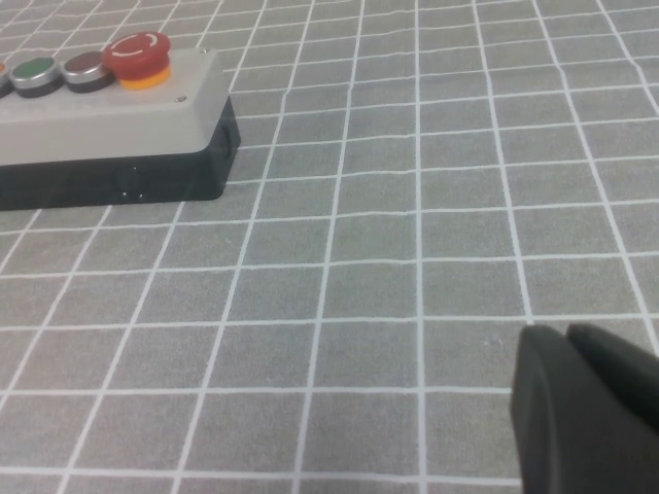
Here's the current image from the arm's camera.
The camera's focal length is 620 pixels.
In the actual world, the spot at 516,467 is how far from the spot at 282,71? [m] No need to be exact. Approx. 0.35 metres
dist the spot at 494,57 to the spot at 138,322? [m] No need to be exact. Approx. 0.31 metres
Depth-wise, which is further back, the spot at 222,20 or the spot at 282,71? The spot at 222,20
